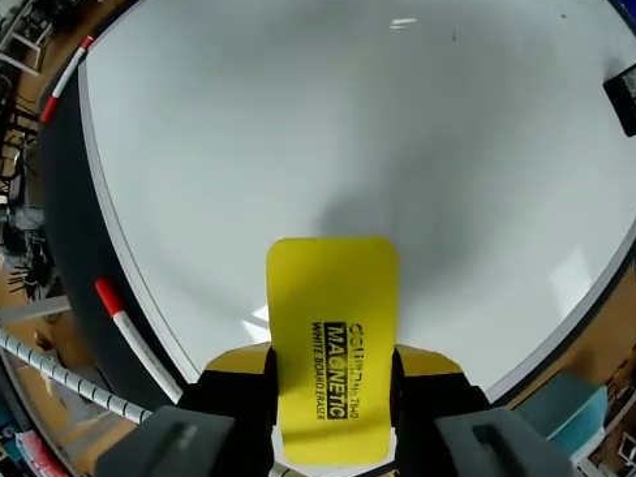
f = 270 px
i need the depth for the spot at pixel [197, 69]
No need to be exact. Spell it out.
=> seven inches
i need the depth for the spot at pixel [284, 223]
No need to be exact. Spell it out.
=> seven inches
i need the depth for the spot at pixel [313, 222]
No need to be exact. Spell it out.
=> seven inches
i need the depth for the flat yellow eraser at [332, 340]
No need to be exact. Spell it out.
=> four inches
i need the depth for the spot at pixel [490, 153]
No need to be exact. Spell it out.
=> six inches
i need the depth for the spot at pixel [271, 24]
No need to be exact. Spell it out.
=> seven inches
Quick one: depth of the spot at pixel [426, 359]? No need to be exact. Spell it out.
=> three inches
